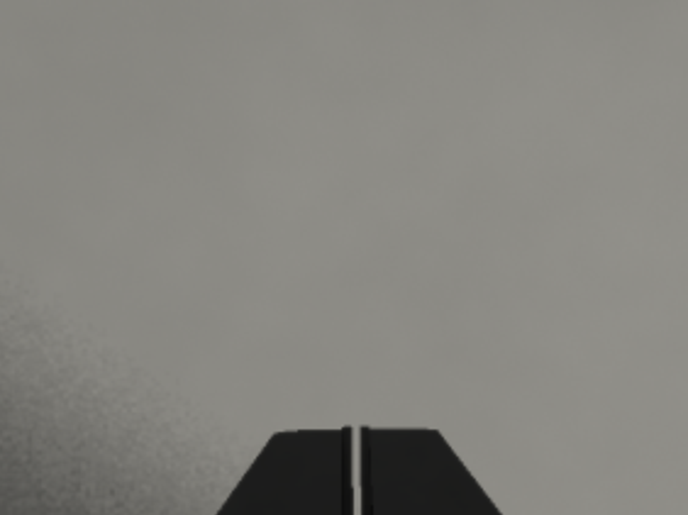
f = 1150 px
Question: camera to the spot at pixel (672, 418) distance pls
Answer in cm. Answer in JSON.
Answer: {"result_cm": 25.6}

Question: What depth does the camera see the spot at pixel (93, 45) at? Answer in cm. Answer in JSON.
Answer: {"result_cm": 25.8}

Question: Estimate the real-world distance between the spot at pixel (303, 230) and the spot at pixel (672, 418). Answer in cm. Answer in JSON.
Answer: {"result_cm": 9.3}

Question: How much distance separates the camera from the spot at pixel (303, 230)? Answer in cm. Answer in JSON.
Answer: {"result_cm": 26.0}

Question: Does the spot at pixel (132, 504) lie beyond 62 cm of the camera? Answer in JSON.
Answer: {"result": false}

